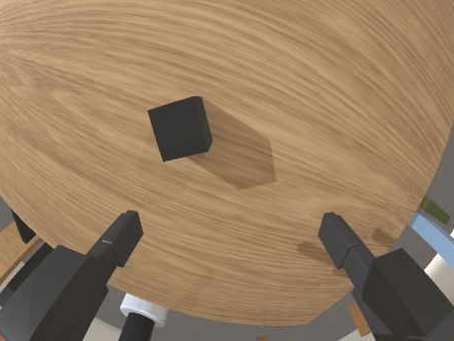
Aligning the claw with the block seen at (x=181, y=129) in the end effector's frame takes 0.031 meters left and 0.044 meters up.
To reach the surface at (x=200, y=120), the hand has to go left.
The forward distance from the fingertips along the gripper's pointing direction to the block seen at (x=181, y=129) is 0.040 meters.
The gripper's remaining advance to be level with the surface at (x=284, y=18) is 0.066 meters.
The lateral offset of the surface at (x=435, y=134) from the gripper fingertips is 0.274 meters right.
The approach depth from the fingertips to the surface at (x=200, y=120) is about 0.041 meters.
The gripper is lined up with the surface at (x=284, y=18) once it moves 0.042 meters right and 0.132 meters up.
